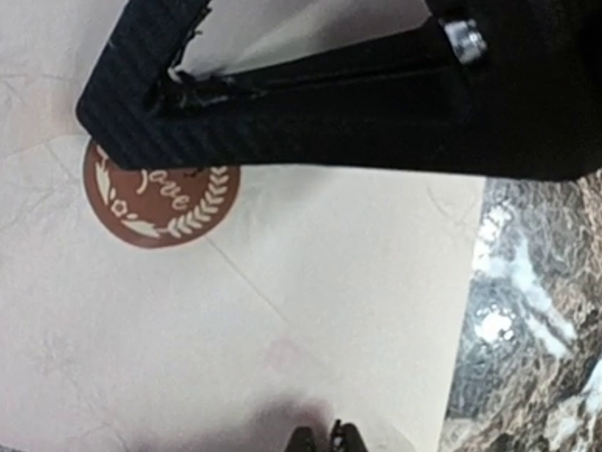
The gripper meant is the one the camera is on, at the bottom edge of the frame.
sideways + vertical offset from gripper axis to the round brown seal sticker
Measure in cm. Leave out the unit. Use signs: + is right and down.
(-3.2, -4.1)
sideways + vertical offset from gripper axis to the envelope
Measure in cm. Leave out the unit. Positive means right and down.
(-5.1, -2.8)
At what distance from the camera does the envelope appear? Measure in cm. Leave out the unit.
8.8
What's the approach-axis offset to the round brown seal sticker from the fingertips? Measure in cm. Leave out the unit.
2.1
